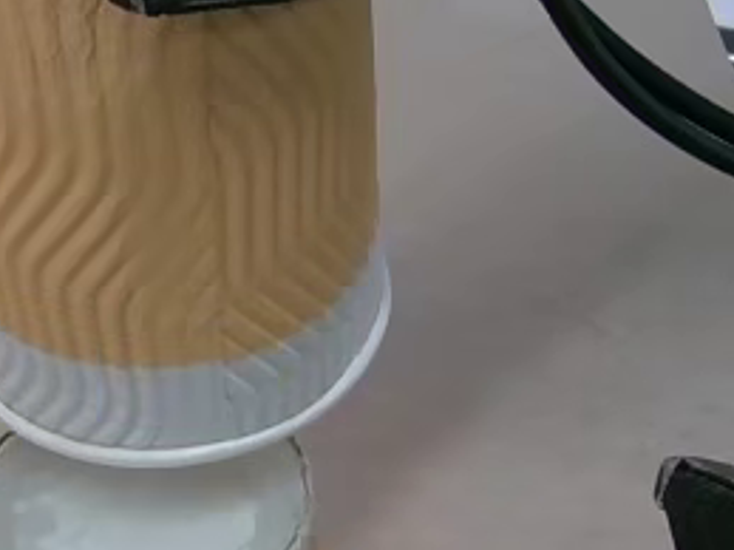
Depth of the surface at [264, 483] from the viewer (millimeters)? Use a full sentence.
The depth of the surface at [264, 483] is 159 mm.
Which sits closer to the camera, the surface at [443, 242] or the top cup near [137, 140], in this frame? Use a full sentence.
Between the surface at [443, 242] and the top cup near [137, 140], the one closer to the camera is the top cup near [137, 140].
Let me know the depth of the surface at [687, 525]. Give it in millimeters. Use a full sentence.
In camera coordinates, the surface at [687, 525] has a depth of 97 mm.
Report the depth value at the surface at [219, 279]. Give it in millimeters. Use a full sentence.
From the lens, the surface at [219, 279] is about 131 mm away.
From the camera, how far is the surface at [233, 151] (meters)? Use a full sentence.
In this image, the depth of the surface at [233, 151] is roughly 0.124 m.
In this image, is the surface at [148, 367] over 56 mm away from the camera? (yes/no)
yes
